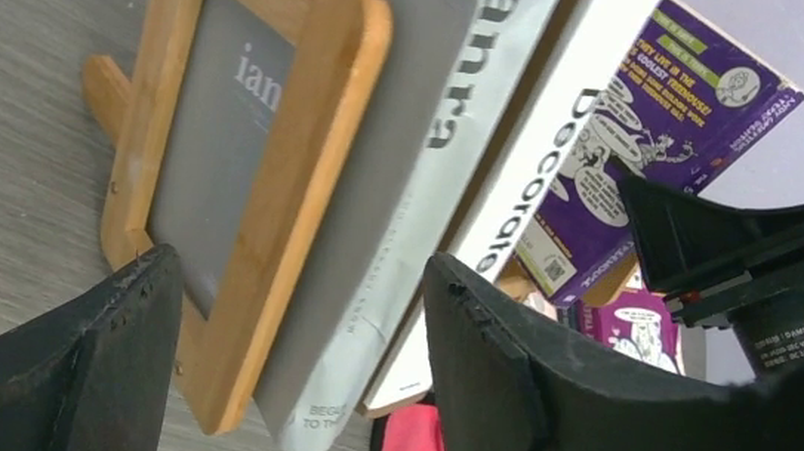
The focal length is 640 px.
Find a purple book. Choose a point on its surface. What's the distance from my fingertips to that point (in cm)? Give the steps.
Where the fingertips would meet: pixel (299, 262), depth: about 14.9 cm
Purple book: pixel (696, 99), depth: about 37.8 cm
Forward = object depth - fingertip depth = 37.8 - 14.9 = 22.9 cm
Right of the fingertips: about 23.2 cm
Down from the fingertips: about -6.9 cm
Distance = sqrt(forward^2 + right^2 + down^2) = sqrt(22.9^2 + 23.2^2 + (-6.9)^2) = 33.3 cm
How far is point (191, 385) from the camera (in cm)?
28.1
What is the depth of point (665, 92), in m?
0.392
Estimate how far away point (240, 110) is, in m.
0.264
